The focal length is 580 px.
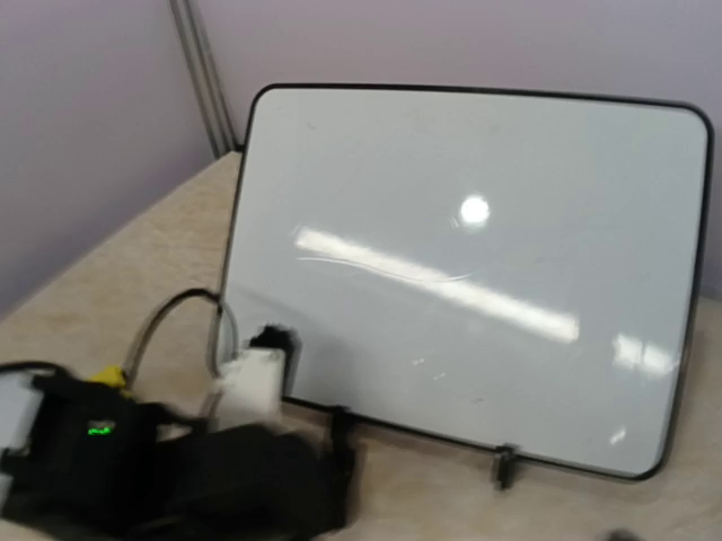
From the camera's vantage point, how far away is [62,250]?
0.80m

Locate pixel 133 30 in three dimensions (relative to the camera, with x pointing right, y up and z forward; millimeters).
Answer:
(-328, 354, 782)

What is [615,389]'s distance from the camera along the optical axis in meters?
0.42

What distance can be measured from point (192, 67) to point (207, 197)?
0.738ft

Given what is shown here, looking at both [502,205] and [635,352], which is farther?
[502,205]

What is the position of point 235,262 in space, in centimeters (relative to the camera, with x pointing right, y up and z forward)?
(-11.7, 0.8, 55.4)

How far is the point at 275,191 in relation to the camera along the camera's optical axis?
1.778 feet

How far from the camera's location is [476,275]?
46.6cm

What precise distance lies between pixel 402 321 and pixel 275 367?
131 mm

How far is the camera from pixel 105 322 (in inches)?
26.37

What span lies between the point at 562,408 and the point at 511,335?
71 millimetres

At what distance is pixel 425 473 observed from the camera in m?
0.47

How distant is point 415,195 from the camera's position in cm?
49.0

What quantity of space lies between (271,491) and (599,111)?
0.38 m

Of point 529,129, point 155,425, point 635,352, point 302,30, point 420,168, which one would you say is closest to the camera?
point 155,425

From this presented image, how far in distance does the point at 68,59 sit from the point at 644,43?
709mm

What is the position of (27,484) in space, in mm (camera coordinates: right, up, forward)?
(-151, -98, 234)

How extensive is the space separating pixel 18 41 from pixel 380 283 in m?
0.57

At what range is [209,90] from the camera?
0.91 m

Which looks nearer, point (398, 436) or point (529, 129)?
point (529, 129)

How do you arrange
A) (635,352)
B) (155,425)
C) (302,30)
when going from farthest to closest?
(302,30) > (635,352) > (155,425)

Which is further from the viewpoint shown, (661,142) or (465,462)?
(465,462)

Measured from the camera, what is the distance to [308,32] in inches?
28.82
